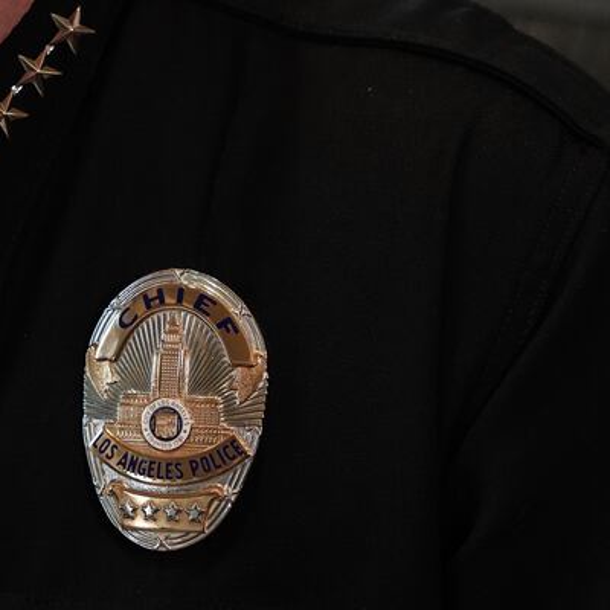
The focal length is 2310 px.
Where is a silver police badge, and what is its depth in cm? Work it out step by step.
Position in the image: (174, 407)
Opposite edges: (159, 548), (186, 270)
Size in the image = √((186 − 159)² + (548 − 270)²) = 279 px
Physical size ≈ 7.4 cm
Distance = focal length × physical size ÷ size in the image = 2310 × 7.4 ÷ 279 = 61.3 cm
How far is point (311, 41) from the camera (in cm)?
66.0
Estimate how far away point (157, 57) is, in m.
0.65
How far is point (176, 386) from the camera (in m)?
0.61
